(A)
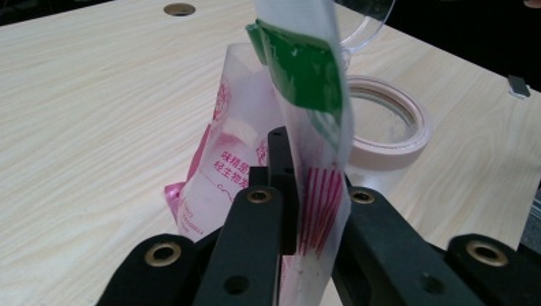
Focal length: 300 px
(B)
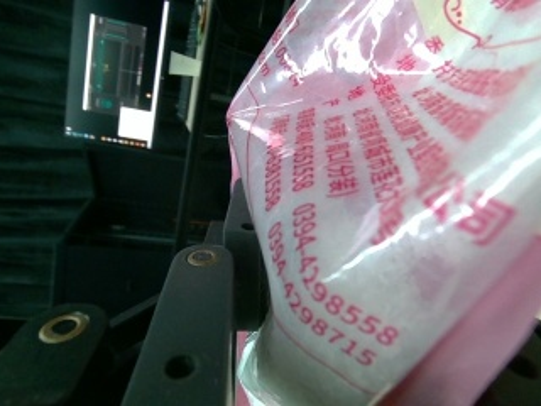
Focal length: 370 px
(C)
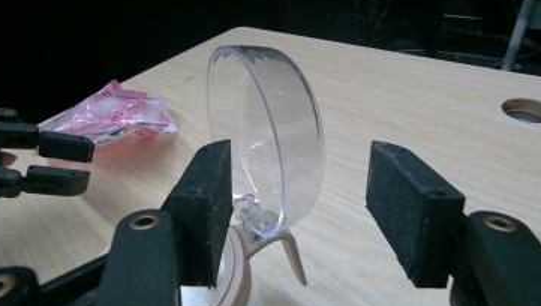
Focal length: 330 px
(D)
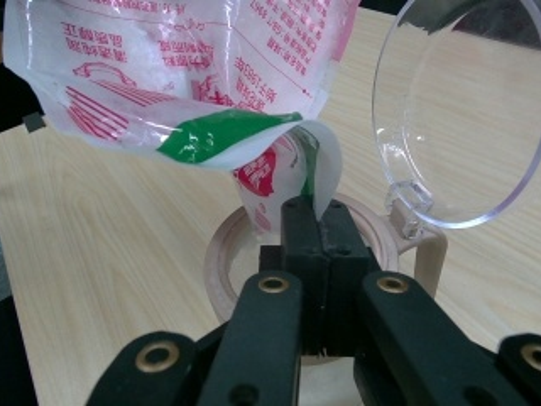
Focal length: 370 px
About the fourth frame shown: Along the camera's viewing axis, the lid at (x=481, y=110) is 5.5 in out.
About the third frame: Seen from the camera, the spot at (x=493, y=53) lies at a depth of 63.2 in.
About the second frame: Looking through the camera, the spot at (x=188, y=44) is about 72.2 in away.
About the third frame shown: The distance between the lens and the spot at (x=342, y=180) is 12.2 in.
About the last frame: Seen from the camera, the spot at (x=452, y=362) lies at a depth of 2.1 in.
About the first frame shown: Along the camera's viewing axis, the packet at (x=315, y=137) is 3.0 in out.
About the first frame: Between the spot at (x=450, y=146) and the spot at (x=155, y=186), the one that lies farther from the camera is the spot at (x=450, y=146).
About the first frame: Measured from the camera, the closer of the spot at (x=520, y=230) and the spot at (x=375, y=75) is the spot at (x=520, y=230).
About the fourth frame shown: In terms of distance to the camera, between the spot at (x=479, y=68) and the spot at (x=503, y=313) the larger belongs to the spot at (x=503, y=313).
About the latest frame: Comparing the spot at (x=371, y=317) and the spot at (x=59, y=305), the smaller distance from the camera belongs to the spot at (x=371, y=317).
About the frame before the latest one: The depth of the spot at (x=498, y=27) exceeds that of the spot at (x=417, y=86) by 49.6 in.
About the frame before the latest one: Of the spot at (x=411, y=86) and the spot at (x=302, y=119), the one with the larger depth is the spot at (x=411, y=86).
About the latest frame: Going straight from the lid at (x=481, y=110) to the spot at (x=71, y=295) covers 10.9 in.
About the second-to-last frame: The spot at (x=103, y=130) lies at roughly 14.2 in from the camera.
